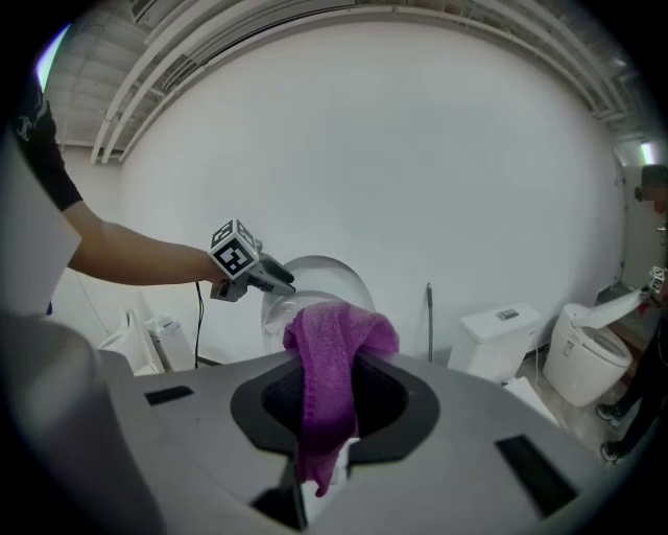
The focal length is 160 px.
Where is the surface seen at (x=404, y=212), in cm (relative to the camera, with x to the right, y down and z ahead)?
(31.0, -24.7, 67.7)

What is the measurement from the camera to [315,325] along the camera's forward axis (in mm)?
96

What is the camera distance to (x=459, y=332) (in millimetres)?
479

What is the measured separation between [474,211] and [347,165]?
2.186ft

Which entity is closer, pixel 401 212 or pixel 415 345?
pixel 401 212

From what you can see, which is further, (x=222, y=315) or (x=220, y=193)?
(x=222, y=315)

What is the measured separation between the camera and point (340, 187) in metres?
0.69

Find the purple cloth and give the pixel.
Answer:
(329, 355)

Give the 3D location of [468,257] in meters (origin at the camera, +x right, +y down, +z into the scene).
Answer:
(0.664, -0.044, 0.667)

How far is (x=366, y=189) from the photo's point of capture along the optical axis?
0.68 m

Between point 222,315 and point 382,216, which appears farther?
point 222,315

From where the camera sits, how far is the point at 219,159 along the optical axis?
0.72 meters

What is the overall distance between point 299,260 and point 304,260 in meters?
0.02

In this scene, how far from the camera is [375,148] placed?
0.63 metres

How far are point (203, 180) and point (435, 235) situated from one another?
138.7cm

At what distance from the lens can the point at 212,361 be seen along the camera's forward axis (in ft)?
3.72

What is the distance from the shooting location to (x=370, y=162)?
64.8 centimetres

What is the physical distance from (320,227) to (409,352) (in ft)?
2.88
